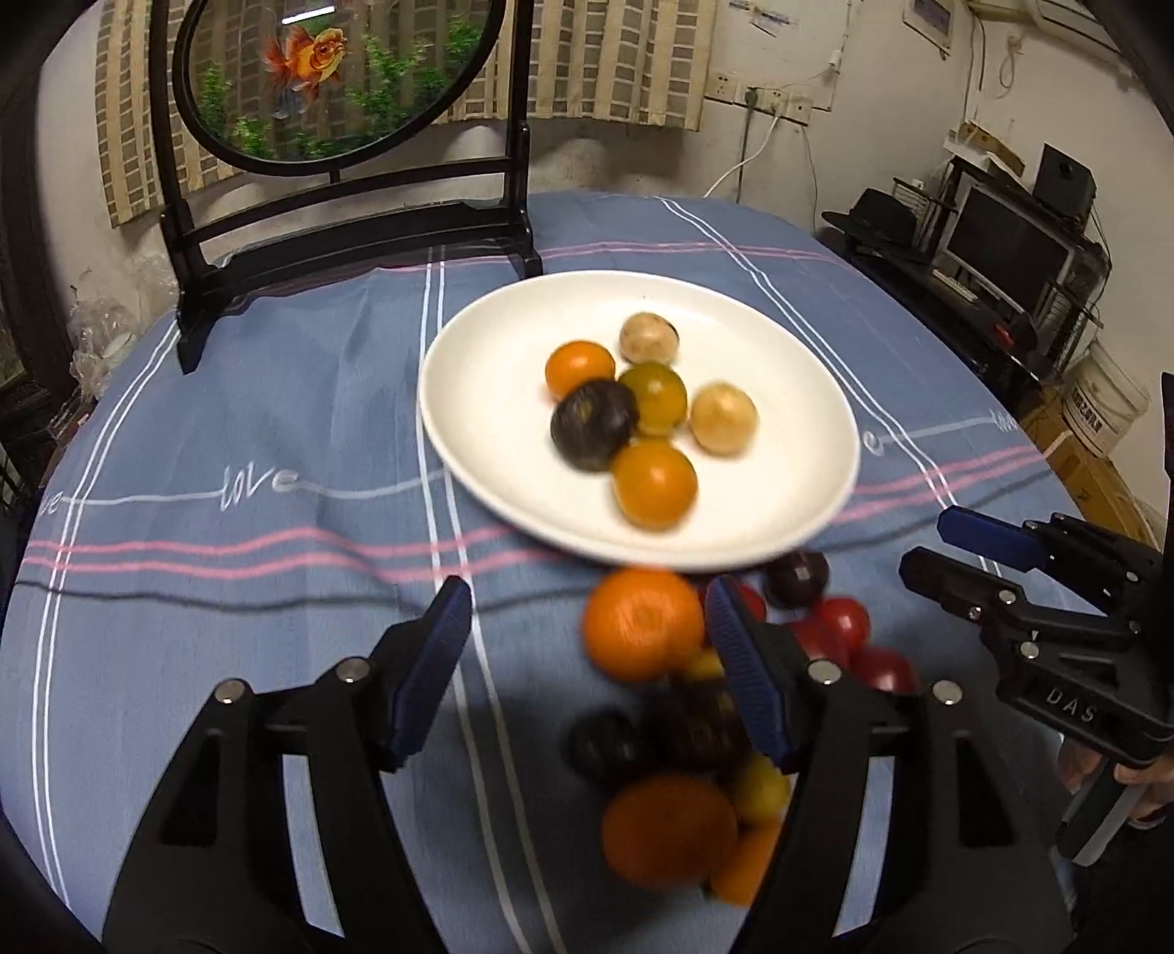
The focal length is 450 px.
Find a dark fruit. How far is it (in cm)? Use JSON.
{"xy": [593, 422], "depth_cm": 20.8}
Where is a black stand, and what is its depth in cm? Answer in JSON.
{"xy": [315, 256], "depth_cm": 33.7}
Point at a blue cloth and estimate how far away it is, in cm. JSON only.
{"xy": [250, 514], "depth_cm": 18.7}
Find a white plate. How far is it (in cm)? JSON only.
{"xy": [486, 405], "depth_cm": 25.2}
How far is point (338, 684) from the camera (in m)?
0.07
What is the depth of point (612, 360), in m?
0.24
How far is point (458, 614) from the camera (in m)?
0.10
